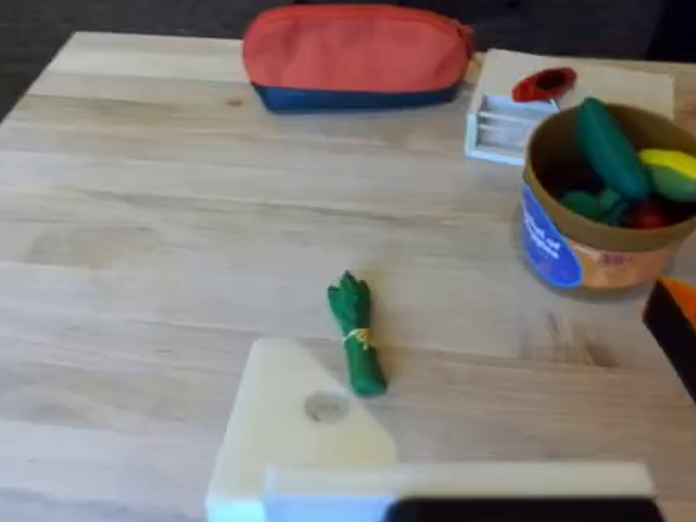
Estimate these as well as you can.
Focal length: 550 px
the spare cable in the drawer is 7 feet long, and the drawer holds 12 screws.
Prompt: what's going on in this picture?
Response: a wooden table with a toy green vegetable bundle lying near a white gripper part, plus a zippered pouch, a small white crate and a tub of toy produce further back.

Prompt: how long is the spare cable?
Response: the spare cable is 7 feet long.

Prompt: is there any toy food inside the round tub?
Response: yes, there is

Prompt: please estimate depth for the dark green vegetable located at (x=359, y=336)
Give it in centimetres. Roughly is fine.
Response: 42

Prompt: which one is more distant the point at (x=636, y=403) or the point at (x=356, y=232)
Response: point at (x=356, y=232)

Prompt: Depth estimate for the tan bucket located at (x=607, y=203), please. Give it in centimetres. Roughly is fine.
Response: 40

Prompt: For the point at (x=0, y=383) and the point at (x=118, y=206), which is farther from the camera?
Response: point at (x=118, y=206)

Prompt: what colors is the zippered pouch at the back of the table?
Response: it's red on top and dark blue at the bottom.

